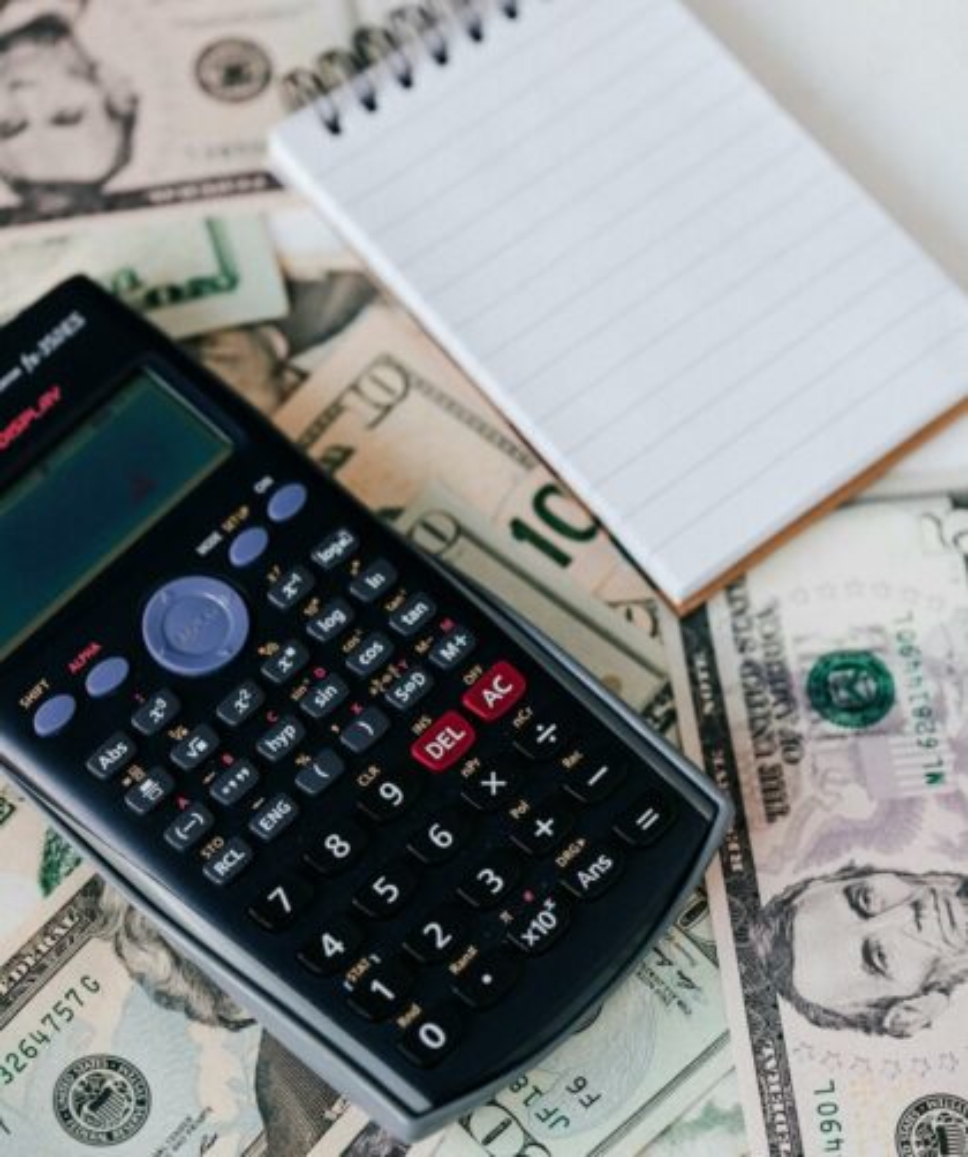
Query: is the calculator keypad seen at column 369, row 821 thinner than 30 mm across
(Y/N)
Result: N
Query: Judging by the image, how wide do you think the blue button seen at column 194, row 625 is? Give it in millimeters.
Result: approximately 20 mm
